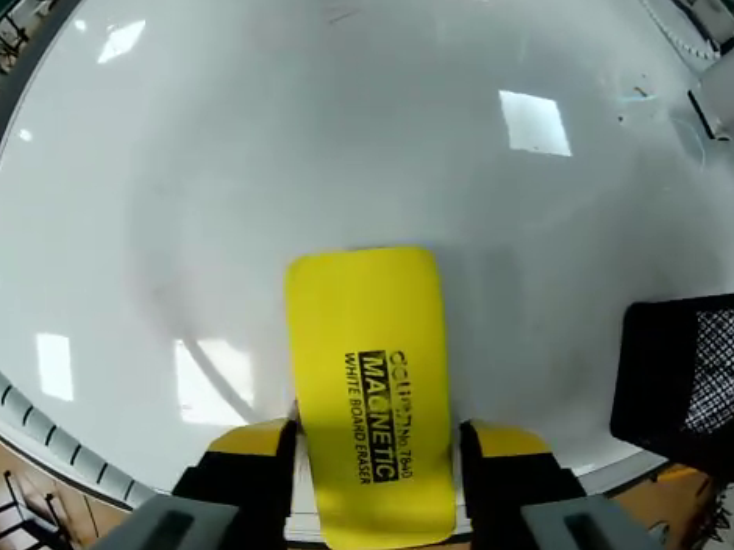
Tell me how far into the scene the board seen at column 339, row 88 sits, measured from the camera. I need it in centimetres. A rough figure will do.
14 centimetres.
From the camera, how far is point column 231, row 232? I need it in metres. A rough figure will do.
0.13 metres.
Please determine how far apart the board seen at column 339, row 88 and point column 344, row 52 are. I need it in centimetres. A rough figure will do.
3 centimetres.
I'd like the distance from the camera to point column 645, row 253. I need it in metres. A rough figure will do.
0.13 metres.
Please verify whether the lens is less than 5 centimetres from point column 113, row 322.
No.
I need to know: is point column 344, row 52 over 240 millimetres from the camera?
No.
